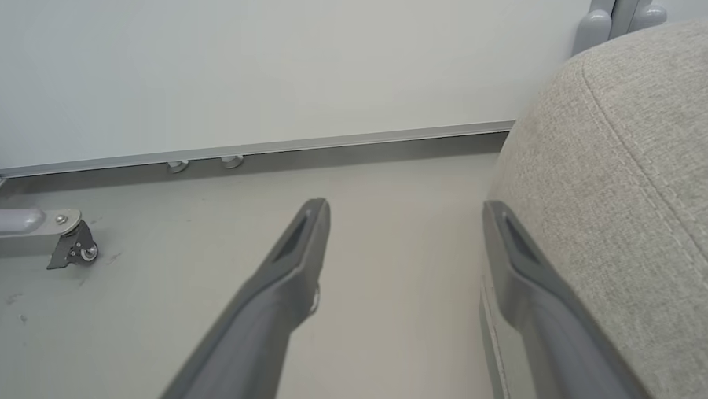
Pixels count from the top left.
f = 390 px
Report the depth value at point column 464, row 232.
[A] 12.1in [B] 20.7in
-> B
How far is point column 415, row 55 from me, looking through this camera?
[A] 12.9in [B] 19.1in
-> B
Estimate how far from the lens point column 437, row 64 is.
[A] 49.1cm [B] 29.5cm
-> A
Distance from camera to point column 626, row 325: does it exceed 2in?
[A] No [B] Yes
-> B
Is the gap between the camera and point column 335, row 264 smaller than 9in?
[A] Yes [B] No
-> B
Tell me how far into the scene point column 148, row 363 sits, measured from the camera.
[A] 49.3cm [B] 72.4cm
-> A
